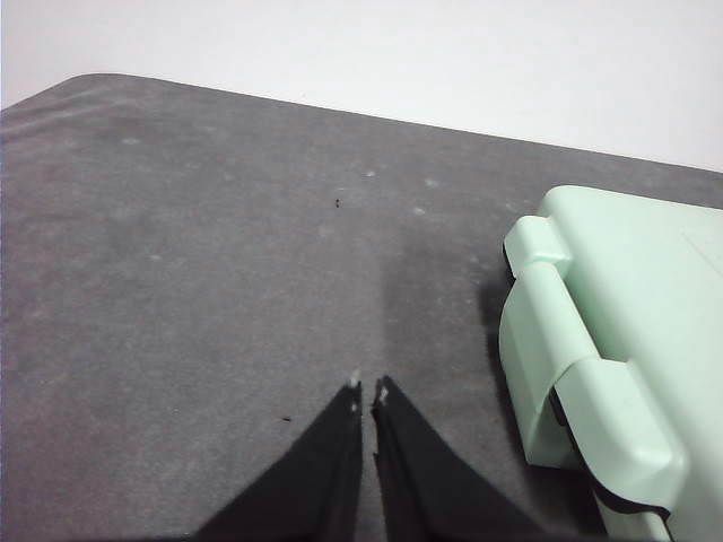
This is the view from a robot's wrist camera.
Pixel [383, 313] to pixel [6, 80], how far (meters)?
Around 0.649m.
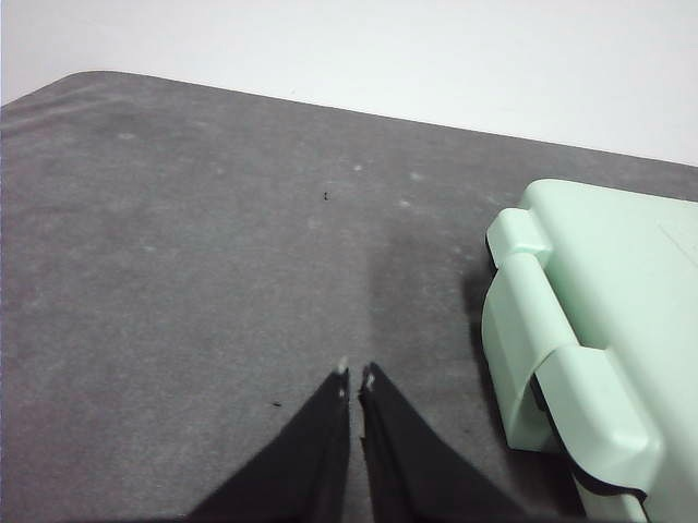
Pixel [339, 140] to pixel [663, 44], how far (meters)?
Around 0.439m.
